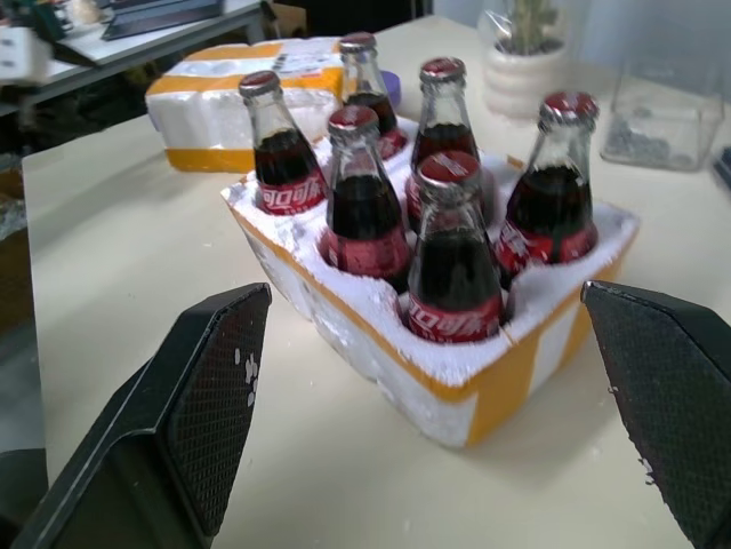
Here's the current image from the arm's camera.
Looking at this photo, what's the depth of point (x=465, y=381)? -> 21.8 cm
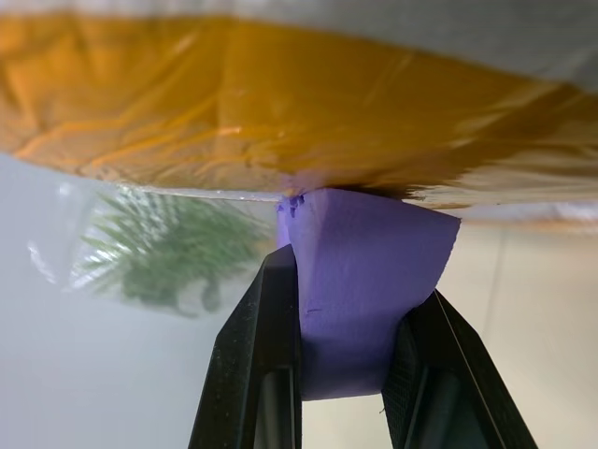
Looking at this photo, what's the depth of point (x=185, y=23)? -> 3.4 cm
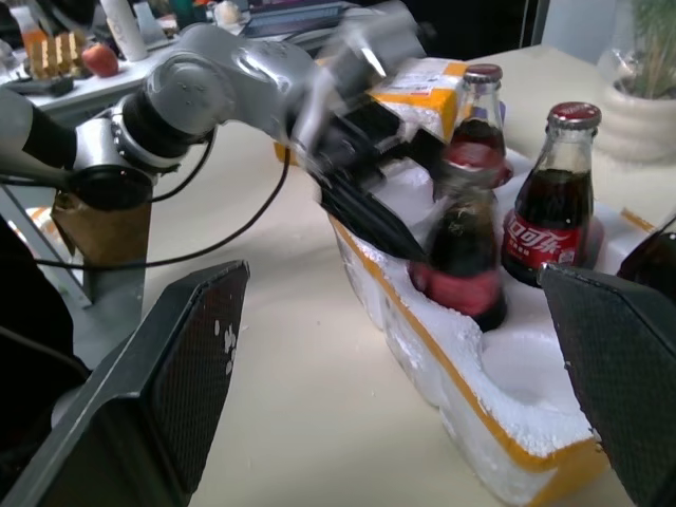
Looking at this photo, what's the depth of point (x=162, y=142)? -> 32.8 cm
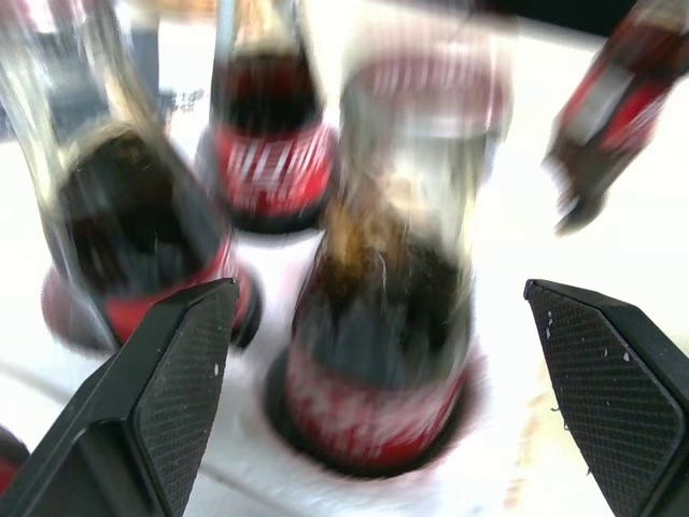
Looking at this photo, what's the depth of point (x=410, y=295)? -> 9.9 cm
